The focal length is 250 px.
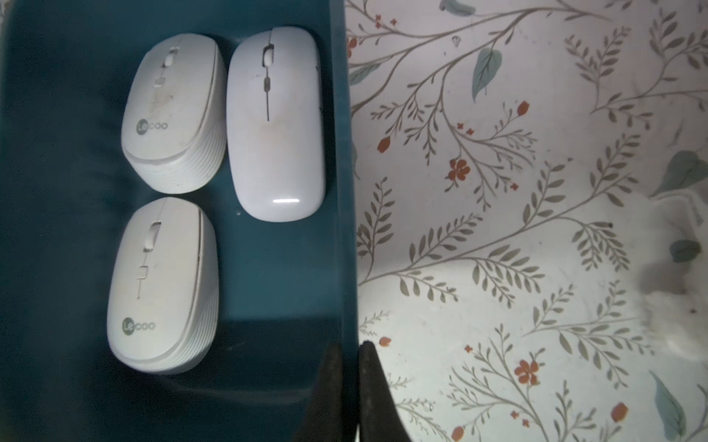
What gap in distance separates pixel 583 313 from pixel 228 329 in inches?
8.29

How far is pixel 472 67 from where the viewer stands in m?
0.155

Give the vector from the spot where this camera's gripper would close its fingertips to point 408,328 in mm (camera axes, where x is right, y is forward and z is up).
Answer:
(34, 54, -12)

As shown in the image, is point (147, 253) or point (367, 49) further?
point (367, 49)

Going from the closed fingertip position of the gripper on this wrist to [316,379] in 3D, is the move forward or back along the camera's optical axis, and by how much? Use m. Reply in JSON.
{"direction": "back", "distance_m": 0.020}

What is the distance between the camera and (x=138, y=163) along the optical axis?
0.449 ft

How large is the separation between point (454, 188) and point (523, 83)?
0.239 feet

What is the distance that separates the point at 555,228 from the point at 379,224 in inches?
4.00

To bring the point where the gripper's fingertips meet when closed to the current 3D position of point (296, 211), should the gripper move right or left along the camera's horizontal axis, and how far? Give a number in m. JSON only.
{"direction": "left", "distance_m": 0.032}

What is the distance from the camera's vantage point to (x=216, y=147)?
0.492ft

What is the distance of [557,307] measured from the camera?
14.0 centimetres

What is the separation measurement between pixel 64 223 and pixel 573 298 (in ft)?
0.920

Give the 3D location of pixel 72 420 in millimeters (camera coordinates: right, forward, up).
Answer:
(-135, 120, -92)

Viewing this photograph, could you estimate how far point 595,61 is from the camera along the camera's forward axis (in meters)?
0.146

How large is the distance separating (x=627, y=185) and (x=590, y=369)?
9.8 centimetres

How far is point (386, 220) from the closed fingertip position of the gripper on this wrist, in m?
0.080

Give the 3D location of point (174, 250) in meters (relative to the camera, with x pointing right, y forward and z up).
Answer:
(-0.100, 0.140, -0.018)

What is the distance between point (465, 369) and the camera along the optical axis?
144 mm

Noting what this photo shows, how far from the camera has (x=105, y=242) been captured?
14.5cm

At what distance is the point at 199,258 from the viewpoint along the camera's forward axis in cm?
14.1

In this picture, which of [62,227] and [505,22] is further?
[505,22]

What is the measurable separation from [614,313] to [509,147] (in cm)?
10.3

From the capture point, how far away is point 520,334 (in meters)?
0.142

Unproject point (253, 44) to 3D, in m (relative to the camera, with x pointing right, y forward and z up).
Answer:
(-0.056, 0.141, 0.092)
